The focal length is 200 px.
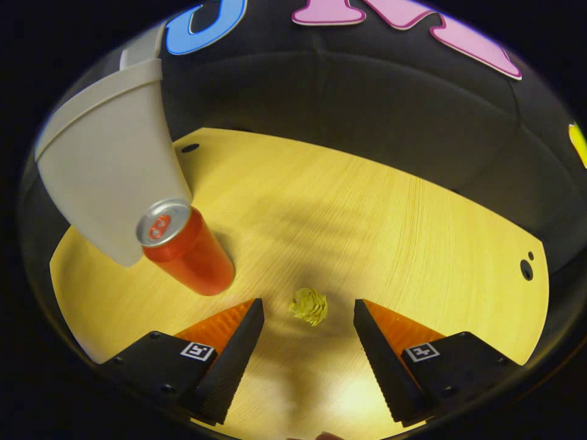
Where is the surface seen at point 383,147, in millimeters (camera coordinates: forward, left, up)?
(340, -176, 167)

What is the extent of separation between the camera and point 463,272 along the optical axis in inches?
8.01

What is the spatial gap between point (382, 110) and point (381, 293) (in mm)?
327

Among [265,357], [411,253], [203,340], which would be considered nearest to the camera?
[203,340]

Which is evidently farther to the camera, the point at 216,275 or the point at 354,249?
the point at 354,249

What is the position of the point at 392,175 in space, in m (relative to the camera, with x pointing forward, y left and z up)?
(0.354, -0.199, 0.106)

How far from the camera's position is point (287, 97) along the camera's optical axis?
0.33 meters

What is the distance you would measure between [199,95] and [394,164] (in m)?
0.55

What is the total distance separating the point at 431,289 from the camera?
0.20 m

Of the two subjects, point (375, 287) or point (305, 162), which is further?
point (305, 162)

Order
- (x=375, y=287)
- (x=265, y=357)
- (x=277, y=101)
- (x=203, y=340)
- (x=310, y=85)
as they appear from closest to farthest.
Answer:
(x=203, y=340) → (x=265, y=357) → (x=375, y=287) → (x=310, y=85) → (x=277, y=101)

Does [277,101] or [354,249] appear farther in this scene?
[277,101]

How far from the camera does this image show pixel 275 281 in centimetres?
21.1

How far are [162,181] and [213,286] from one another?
16.6cm

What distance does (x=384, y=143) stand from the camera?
1.076ft

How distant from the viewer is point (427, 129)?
0.25 m

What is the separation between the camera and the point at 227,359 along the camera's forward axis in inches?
2.63

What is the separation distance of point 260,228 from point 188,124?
547 mm

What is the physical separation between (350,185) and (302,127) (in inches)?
7.72

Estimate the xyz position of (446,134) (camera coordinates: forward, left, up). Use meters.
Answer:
(0.231, -0.259, 0.172)

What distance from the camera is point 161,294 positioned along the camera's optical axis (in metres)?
0.19

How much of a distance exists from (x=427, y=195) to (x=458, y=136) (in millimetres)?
149

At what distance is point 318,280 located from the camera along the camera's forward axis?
0.691 feet
